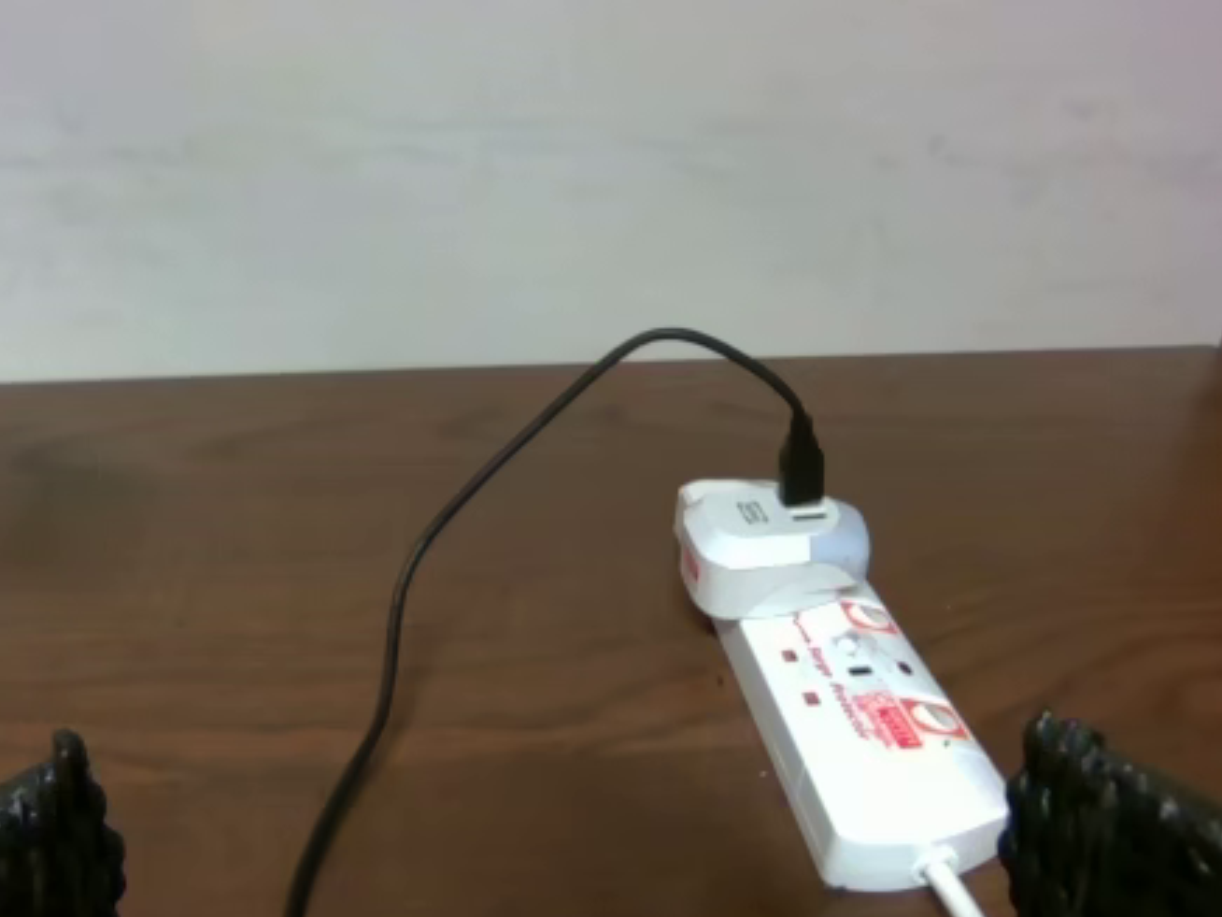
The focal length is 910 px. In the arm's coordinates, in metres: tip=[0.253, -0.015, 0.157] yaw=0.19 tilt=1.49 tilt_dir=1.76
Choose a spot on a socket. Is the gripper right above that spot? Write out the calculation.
Socket: at (847, 699)
Going straight down, the gripper lands: below the picture
Gap right in the picture ≈ 0.104 m
Gap up in the picture ≈ 0.177 m
Picture right, in the arm's axes = (cos(yaw), sin(yaw)) = (cos(0.19), sin(0.19)) = (0.982, 0.189)
Picture up, in the arm's axes = (-sin(yaw), cos(yaw)) = (-0.189, 0.982)
Move = gap right * picture right + gap up * picture up = 0.104 * (0.982, 0.189) + 0.177 * (-0.189, 0.982) = (0.069, 0.193) m
Target = tip + move = (0.253, -0.015) + (0.069, 0.193) = (0.322, 0.178) m
Length of the move = sqrt(0.069^2 + 0.193^2) = 0.205 m
Lined up (within 0.02 m)? 0.205 >= 0.02, so no
